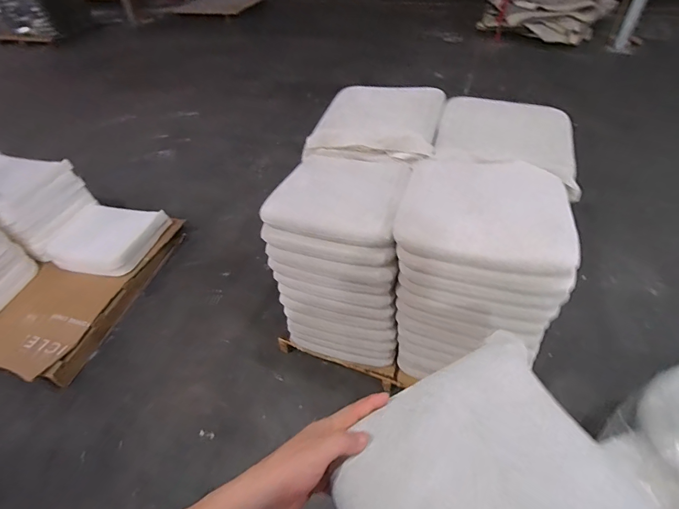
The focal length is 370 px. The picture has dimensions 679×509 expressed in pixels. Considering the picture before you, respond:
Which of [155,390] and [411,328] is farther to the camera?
[155,390]

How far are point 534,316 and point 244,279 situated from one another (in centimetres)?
142.3

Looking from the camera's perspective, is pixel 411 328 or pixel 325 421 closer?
pixel 325 421

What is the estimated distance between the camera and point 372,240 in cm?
103.4

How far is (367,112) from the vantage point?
1.43m

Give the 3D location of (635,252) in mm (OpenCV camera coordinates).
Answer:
(1537, -10, 1914)

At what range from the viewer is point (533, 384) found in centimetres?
57.5

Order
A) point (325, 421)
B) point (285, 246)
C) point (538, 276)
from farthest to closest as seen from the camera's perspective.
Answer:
point (285, 246), point (538, 276), point (325, 421)

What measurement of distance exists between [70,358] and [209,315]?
0.61 m

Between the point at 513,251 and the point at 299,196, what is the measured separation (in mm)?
635

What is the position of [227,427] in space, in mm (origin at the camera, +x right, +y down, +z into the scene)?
(-458, 704, 1504)

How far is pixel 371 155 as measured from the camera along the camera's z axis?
131.9cm

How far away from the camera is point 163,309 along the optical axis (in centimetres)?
193.0

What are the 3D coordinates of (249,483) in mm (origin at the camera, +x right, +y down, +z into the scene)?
(-88, 225, 363)

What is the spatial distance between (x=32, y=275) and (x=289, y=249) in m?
1.65

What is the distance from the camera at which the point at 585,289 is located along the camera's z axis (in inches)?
73.75

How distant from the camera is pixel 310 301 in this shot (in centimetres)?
135.9

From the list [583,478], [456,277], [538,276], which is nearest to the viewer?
[583,478]

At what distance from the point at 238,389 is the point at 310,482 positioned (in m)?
1.36

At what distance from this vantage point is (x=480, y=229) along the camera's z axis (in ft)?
3.08

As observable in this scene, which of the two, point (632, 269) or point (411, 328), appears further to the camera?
point (632, 269)

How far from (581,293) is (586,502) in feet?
5.51

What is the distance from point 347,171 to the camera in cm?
124.3
